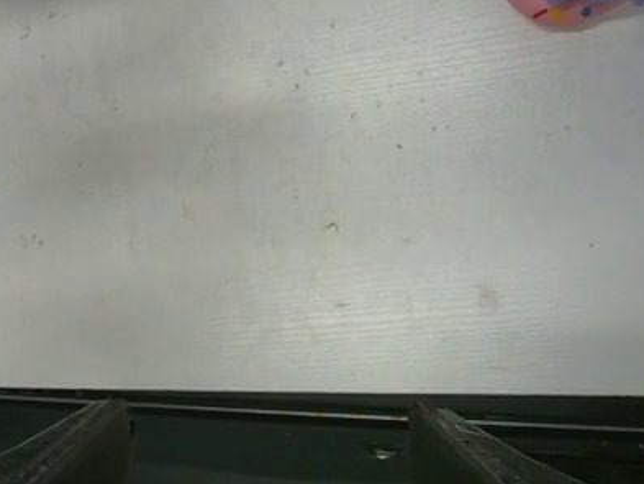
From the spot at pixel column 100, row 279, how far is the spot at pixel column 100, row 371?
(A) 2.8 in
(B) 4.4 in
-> (A) 2.8 in
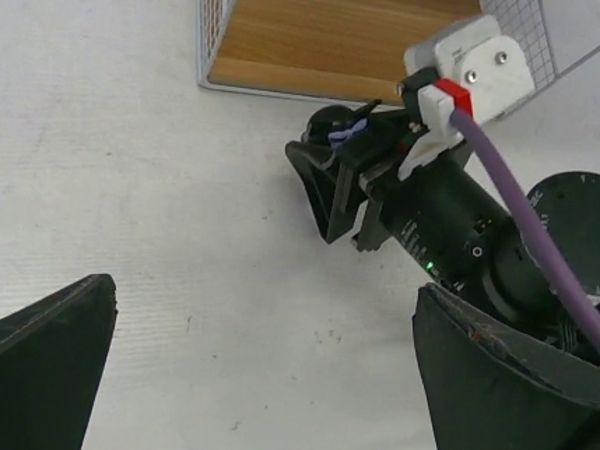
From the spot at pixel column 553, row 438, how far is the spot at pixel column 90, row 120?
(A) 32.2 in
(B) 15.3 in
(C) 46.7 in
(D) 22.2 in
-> (B) 15.3 in
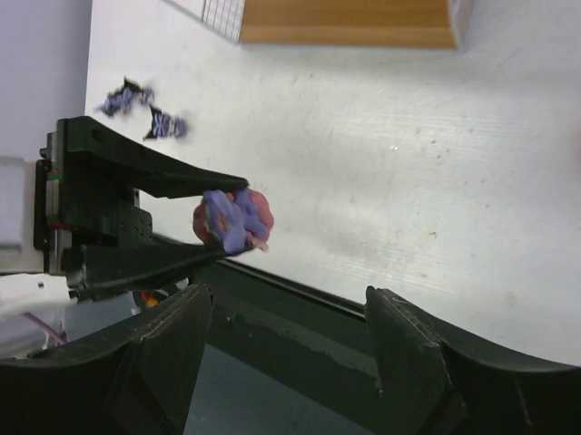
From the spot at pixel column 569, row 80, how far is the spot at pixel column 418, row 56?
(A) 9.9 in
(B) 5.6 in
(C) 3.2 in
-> (B) 5.6 in
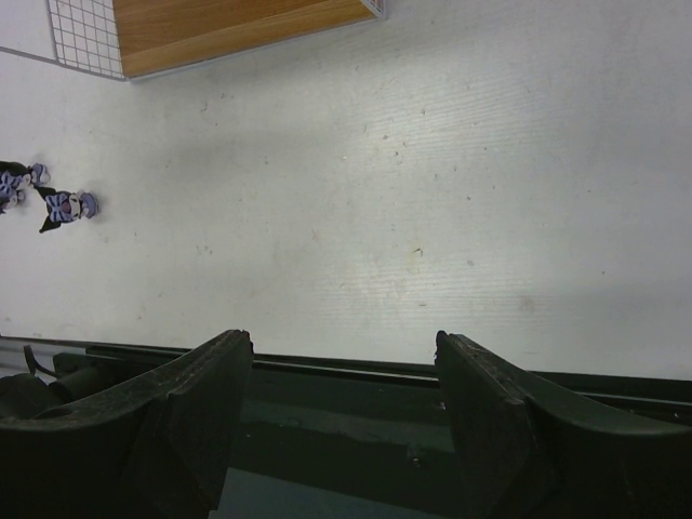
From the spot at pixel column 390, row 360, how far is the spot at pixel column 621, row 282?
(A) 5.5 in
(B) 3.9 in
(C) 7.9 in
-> (C) 7.9 in
